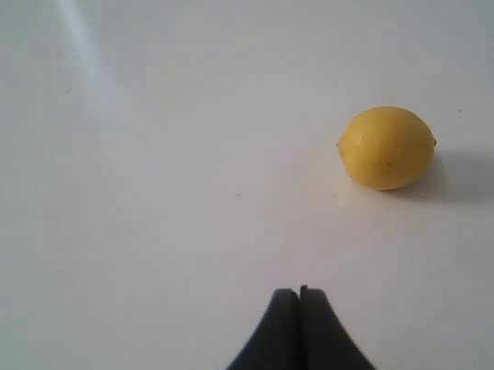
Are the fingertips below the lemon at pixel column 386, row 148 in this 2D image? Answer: yes
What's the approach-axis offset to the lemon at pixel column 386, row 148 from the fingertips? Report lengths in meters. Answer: ~0.17 meters
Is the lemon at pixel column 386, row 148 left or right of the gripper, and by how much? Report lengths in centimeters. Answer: 6 centimeters right
